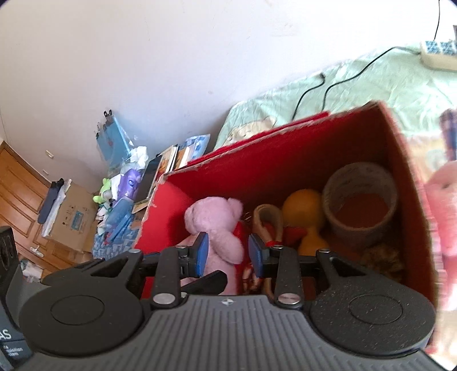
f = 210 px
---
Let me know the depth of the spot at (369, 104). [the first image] About 5.8 inches.
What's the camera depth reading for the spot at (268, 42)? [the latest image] About 17.4 inches.
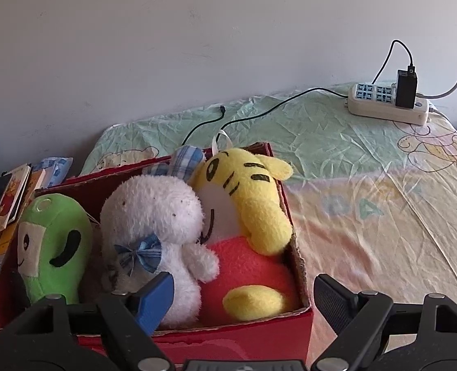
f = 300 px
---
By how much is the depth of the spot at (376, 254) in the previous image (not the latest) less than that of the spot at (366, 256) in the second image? 6.6 inches.
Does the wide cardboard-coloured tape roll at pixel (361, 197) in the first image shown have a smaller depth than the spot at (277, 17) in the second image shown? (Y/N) Y.
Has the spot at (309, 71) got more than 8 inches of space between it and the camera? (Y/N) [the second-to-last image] Y.
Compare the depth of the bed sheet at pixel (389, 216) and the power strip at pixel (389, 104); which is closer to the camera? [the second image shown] The bed sheet.
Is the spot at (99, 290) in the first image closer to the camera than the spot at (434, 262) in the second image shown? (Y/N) Y.
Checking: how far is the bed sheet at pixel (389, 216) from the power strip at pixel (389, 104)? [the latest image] About 10.4 inches.
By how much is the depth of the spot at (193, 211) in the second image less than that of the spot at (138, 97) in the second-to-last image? 17.9 inches.
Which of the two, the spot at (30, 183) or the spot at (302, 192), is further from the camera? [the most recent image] The spot at (30, 183).
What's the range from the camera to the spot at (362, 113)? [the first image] About 6.0 inches.
